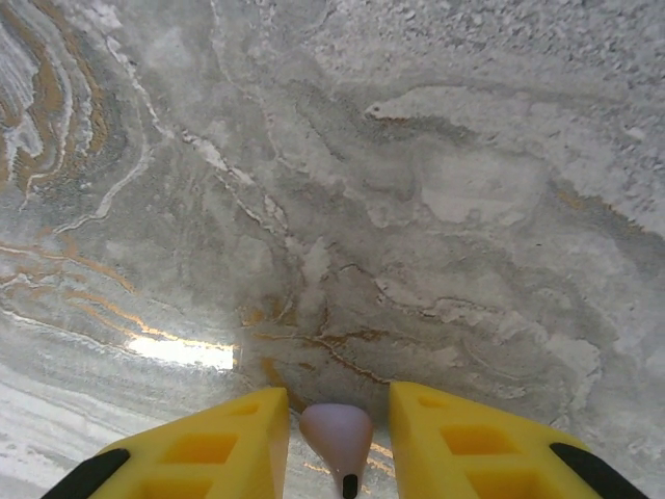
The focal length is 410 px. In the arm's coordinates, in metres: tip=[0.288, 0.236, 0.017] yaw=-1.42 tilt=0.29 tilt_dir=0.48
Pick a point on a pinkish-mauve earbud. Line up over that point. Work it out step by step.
Pinkish-mauve earbud: at (338, 430)
Where the gripper would land: (338, 403)
Gap right in the image ~ 0.001 m
Gap up in the image ~ -0.002 m
Image right, in the arm's axes = (cos(yaw), sin(yaw)) = (cos(-1.42), sin(-1.42)) = (0.150, -0.989)
Image up, in the arm's axes = (-sin(yaw), cos(yaw)) = (0.989, 0.150)
Move = gap right * image right + gap up * image up = 0.001 * (0.150, -0.989) + (-0.002) * (0.989, 0.150) = (-0.002, -0.001) m
New position = tip + move = (0.288, 0.236) + (-0.002, -0.001) = (0.286, 0.235) m
Distance to move = sqrt((-0.002)**2 + (-0.001)**2) = 0.002 m
Lined up to begin with (within 0.02 m)? 0.002 < 0.02, so yes
